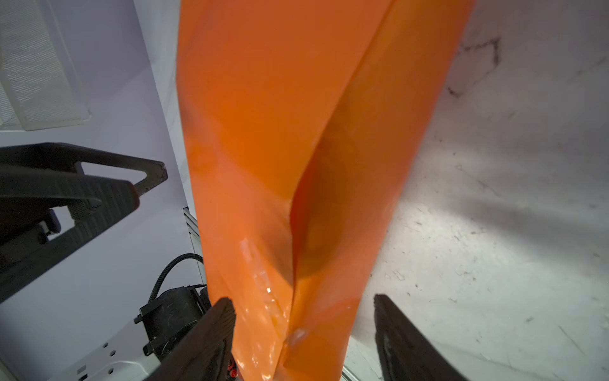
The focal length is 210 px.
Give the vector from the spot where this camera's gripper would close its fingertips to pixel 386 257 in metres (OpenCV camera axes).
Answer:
(0.062, -0.002, 0.060)

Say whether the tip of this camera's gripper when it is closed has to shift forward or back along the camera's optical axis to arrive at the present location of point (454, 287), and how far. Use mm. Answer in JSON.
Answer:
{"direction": "forward", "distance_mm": 31}

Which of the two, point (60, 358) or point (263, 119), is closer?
point (263, 119)

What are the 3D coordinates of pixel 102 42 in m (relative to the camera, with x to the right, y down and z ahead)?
(-0.394, -0.265, 0.423)

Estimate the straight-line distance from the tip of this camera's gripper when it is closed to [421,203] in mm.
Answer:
88

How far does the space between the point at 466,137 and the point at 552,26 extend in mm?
42

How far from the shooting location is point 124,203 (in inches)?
4.56

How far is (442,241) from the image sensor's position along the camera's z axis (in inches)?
4.89

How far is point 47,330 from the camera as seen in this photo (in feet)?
1.60

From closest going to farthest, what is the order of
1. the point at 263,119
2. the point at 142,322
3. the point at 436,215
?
the point at 263,119
the point at 436,215
the point at 142,322

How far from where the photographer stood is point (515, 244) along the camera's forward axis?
0.330 feet

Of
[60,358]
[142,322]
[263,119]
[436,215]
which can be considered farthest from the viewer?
[60,358]

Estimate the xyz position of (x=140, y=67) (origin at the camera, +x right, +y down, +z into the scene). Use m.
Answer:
(-0.351, -0.243, 0.469)

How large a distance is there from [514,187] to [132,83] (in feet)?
2.07

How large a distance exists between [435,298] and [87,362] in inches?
15.98

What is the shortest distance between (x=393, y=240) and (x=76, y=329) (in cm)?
77.8

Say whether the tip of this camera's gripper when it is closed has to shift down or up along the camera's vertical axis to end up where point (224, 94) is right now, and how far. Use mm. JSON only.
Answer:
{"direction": "up", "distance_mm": 86}

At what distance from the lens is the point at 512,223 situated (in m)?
0.10

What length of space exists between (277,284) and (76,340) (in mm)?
762

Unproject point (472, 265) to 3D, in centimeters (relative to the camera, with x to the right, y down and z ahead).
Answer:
(9.4, 4.1, 11.7)

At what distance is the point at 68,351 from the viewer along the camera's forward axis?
526 millimetres

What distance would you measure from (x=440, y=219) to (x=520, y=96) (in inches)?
2.47

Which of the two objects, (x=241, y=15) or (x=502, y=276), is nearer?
(x=241, y=15)

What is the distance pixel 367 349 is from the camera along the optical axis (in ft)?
0.65

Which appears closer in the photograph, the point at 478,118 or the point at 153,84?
the point at 478,118

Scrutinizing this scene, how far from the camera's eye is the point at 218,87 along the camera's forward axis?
92 mm

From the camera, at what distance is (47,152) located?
15.7 centimetres
